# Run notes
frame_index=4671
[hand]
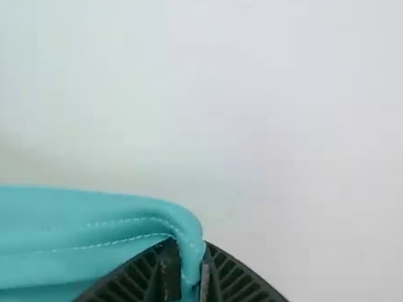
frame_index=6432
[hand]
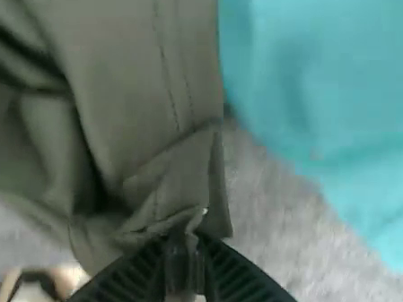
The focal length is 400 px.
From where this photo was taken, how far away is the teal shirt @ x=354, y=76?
13.3 centimeters
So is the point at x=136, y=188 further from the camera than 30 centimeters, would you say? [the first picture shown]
Yes
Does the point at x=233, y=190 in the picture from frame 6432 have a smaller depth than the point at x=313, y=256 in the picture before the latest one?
Yes
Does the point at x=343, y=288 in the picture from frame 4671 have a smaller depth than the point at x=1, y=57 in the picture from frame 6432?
No
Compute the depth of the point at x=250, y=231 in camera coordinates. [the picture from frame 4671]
38.7 centimeters
